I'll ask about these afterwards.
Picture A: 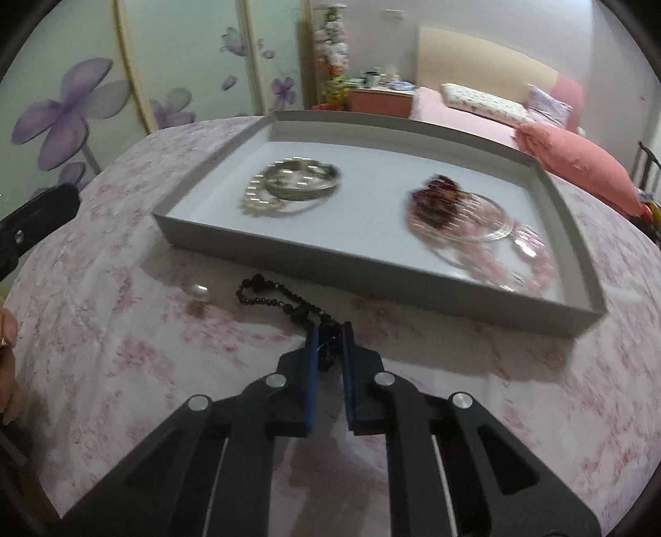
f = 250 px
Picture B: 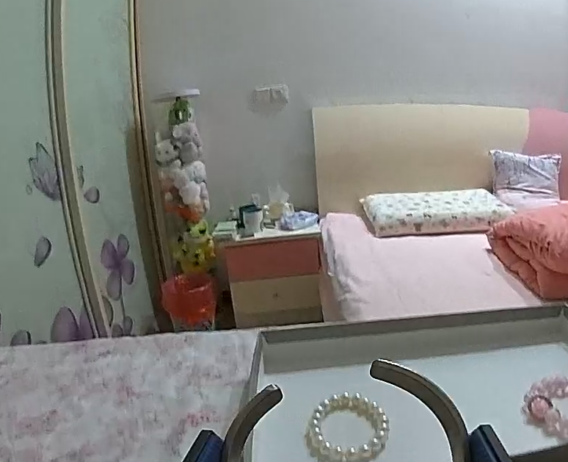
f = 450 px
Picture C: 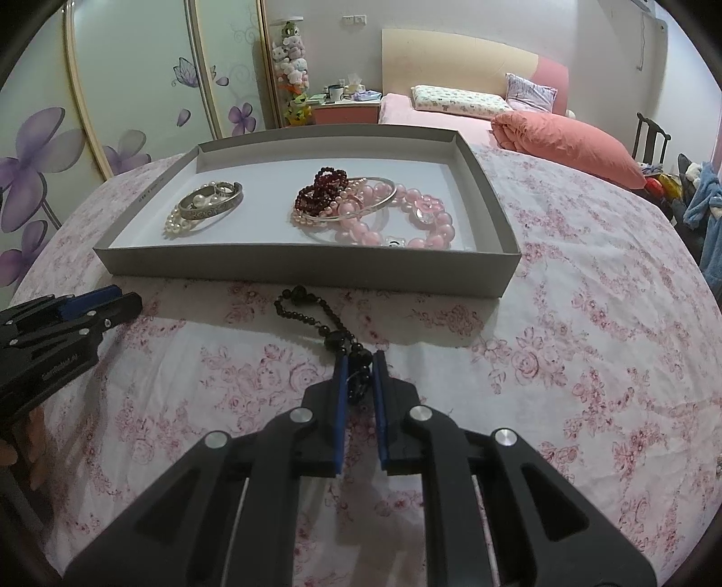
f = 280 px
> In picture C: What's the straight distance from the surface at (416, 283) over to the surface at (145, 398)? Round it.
Approximately 17 centimetres
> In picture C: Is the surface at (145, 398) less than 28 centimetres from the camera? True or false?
True
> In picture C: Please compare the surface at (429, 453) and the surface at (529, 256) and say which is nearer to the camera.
The surface at (429, 453)
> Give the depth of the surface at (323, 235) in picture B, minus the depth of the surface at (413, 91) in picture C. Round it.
59 centimetres
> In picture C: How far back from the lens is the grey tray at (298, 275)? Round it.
Approximately 15 centimetres
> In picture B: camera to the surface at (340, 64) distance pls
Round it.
Approximately 221 centimetres
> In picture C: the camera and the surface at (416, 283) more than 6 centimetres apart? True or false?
True
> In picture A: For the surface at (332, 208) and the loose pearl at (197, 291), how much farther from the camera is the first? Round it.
Approximately 4 centimetres
